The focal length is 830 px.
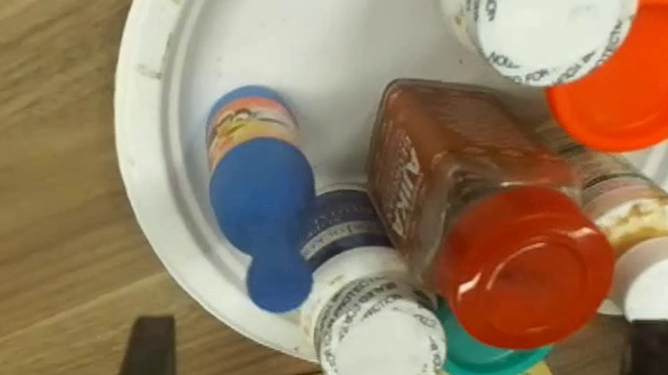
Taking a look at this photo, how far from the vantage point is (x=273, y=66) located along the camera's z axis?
29.7cm

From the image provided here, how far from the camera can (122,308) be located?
0.333 metres

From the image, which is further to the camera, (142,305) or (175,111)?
(142,305)

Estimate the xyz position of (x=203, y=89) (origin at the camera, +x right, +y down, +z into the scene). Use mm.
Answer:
(-47, -35, 295)

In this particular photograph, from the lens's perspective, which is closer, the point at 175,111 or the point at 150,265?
the point at 175,111

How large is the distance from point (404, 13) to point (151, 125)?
0.314 ft

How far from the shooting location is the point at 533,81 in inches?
8.90

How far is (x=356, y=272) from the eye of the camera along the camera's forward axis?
0.261 meters

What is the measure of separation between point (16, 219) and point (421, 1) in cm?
16.9

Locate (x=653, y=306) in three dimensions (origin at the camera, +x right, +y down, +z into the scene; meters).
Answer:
(0.091, 0.035, 0.250)

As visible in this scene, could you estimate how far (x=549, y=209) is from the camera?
0.222m

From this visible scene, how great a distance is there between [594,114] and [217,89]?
0.409 ft

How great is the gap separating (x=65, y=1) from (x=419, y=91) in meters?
0.125

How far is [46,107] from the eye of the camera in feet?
0.954

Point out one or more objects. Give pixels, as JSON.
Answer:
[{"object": "teal lid", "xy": [493, 355]}]

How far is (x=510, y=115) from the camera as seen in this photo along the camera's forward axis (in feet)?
0.935

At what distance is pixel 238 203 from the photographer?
25.5 cm

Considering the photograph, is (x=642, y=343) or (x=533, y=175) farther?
(x=533, y=175)
